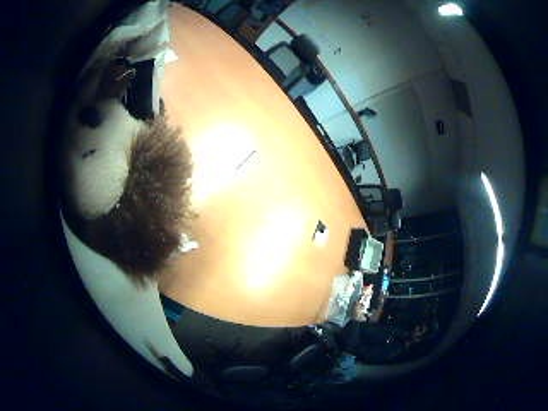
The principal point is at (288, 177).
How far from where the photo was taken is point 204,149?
49.5 cm

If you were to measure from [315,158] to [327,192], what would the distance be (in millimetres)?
312

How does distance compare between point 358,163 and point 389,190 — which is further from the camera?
point 358,163

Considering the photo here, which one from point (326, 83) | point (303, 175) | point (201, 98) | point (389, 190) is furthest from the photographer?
point (326, 83)

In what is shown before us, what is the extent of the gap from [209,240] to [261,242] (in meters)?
0.24

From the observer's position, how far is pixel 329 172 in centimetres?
117.8

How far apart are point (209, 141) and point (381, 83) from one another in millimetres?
2702

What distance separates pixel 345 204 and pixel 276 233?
0.88 meters

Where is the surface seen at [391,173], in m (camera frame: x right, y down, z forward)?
(2.466, -0.017, 2.547)

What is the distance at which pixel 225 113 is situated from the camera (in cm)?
59.8

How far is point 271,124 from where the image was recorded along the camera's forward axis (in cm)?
81.6

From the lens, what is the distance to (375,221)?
7.634ft

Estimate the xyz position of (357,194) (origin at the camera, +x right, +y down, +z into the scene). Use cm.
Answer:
(168.0, 48.9, 289.6)

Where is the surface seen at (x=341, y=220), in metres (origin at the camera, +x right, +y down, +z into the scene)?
(0.502, 0.433, 1.121)

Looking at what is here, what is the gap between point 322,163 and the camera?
1127mm

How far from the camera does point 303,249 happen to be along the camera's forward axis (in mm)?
731

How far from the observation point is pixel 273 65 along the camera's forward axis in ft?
4.36

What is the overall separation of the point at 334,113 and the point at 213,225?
9.165ft

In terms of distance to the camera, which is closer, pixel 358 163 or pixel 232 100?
pixel 232 100

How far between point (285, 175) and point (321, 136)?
235.6 centimetres

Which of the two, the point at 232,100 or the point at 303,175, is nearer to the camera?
the point at 232,100

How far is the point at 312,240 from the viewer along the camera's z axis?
80.1 cm

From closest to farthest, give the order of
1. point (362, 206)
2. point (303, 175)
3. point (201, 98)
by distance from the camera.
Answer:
point (201, 98)
point (303, 175)
point (362, 206)
